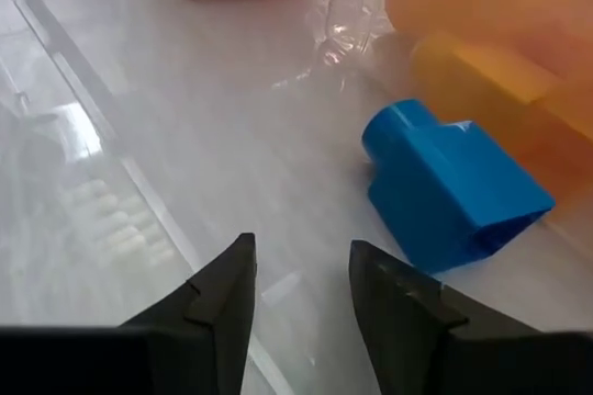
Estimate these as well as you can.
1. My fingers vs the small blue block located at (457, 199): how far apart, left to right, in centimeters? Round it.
right: 4 centimeters
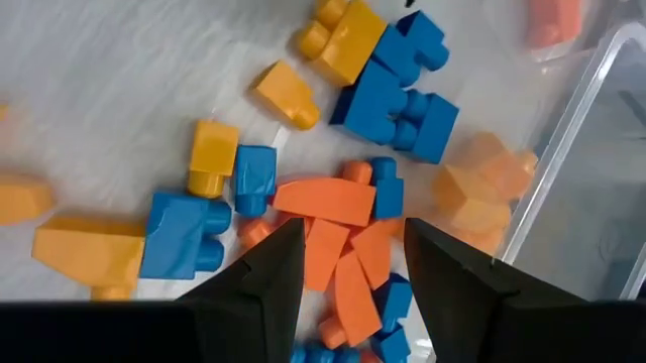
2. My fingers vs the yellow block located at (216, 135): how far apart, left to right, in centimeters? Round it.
left: 9 centimeters
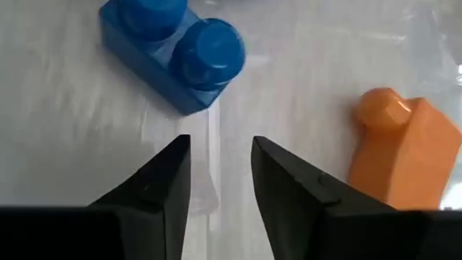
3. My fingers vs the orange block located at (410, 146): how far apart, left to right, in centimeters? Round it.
right: 11 centimeters
